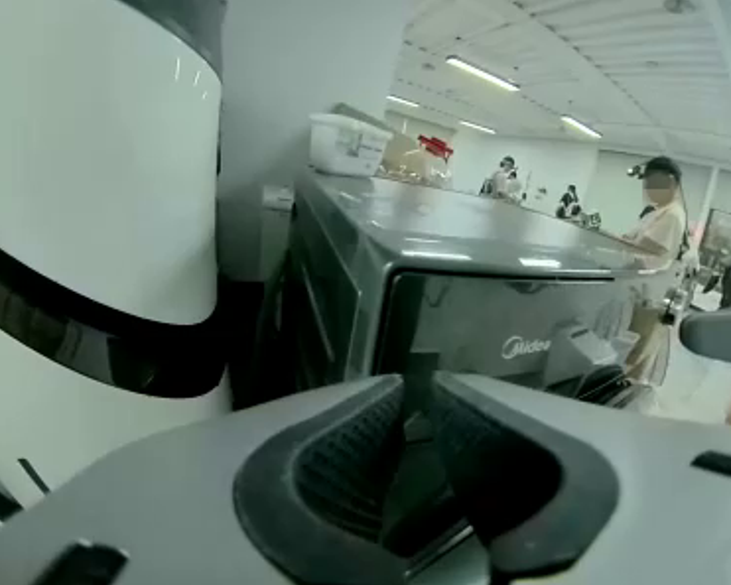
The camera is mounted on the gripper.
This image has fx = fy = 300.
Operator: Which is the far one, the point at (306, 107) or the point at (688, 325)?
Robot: I'd go with the point at (306, 107).
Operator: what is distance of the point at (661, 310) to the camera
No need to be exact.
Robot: The point at (661, 310) sits about 28 centimetres away.
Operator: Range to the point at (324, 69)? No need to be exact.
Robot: It's roughly 119 centimetres from the lens.
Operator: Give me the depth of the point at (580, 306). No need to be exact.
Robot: Somewhere near 19 centimetres.
